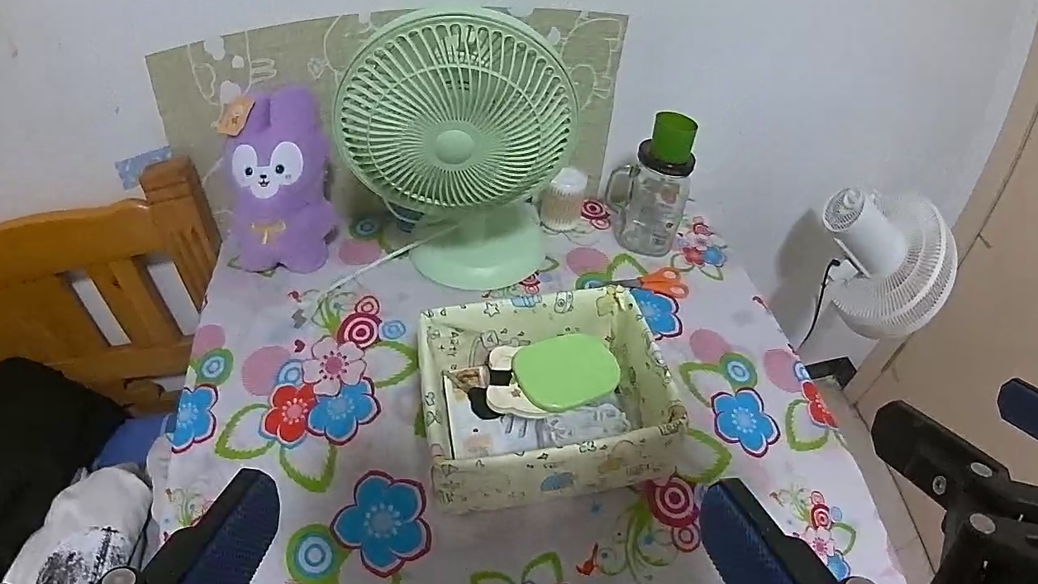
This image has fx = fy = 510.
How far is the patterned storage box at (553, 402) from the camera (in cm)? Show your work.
Real span ≈ 17.3 cm
Edge pixels: (540, 296), (565, 495)
Span in the image = sqrt((565 - 540)^2 + (495 - 296)^2) = 201 px
Distance from the camera = focal length * real span / span in the image = 510 * 17.3 / 201 = 43.9 cm
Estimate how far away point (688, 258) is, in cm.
64.5
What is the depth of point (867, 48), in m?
0.572
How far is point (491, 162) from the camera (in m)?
0.424
